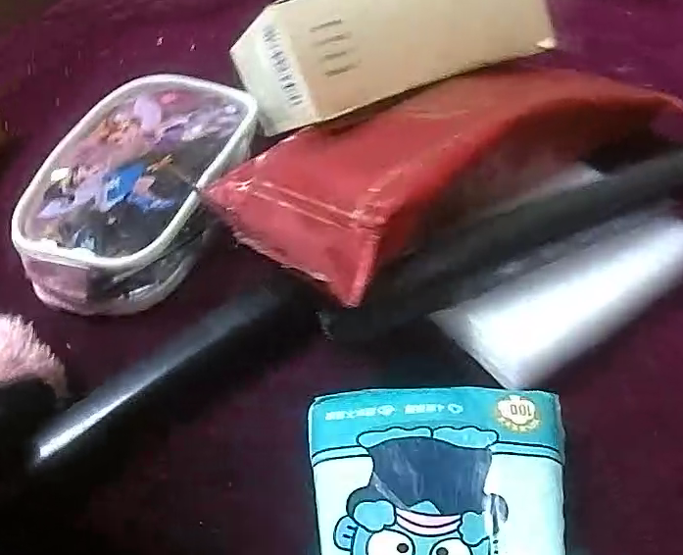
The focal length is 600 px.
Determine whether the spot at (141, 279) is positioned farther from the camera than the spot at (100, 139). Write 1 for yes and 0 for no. 0
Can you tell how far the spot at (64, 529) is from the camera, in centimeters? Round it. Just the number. 14
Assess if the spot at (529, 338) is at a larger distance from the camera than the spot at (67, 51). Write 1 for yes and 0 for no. 0
